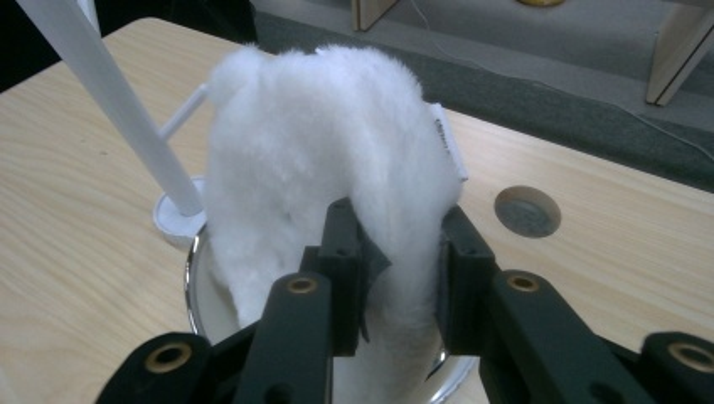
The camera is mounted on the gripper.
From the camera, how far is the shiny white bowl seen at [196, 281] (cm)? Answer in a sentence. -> Measured from the camera, the shiny white bowl seen at [196, 281] is 17.0 cm away.
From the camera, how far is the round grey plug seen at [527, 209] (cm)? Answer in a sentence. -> Measured from the camera, the round grey plug seen at [527, 209] is 29.2 cm away.
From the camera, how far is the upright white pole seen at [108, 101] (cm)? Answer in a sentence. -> Measured from the camera, the upright white pole seen at [108, 101] is 19.7 cm away.
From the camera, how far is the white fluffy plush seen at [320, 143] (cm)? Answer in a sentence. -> Measured from the camera, the white fluffy plush seen at [320, 143] is 9.7 cm away.
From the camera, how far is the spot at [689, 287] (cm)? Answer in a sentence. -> Measured from the camera, the spot at [689, 287] is 24.2 cm away.
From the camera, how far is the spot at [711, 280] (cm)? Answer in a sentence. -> Measured from the camera, the spot at [711, 280] is 24.4 cm away.
